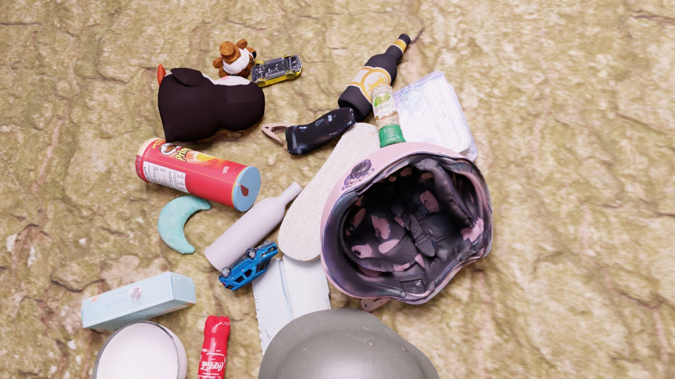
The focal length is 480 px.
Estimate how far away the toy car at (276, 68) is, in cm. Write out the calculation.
Edge pixels: (251, 76), (302, 64)
True size parallel to the image plane ≈ 10.1 cm
Apparent size = √((302 - 251)² + (76 - 64)²) = 52 px
Distance = focal length · true size / apparent size = 480 · 10.1 / 52 = 93.2 cm
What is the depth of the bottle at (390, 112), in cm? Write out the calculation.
Edge pixels: (378, 85), (393, 144)
True size parallel to the image plane ≈ 9.9 cm
Apparent size = √((393 - 378)² + (144 - 85)²) = 61 px
Distance = focal length · true size / apparent size = 480 · 9.9 / 61 = 77.9 cm
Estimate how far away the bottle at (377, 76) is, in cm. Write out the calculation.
Edge pixels: (407, 35), (351, 108)
True size parallel to the image plane ≈ 16.5 cm
Apparent size = √((407 - 351)² + (108 - 35)²) = 92 px
Distance = focal length · true size / apparent size = 480 · 16.5 / 92 = 86.1 cm
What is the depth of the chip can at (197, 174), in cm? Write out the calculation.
Edge pixels: (136, 154), (258, 192)
True size parallel to the image plane ≈ 23.2 cm
Apparent size = √((258 - 136)² + (192 - 154)²) = 128 px
Distance = focal length · true size / apparent size = 480 · 23.2 / 128 = 87.0 cm
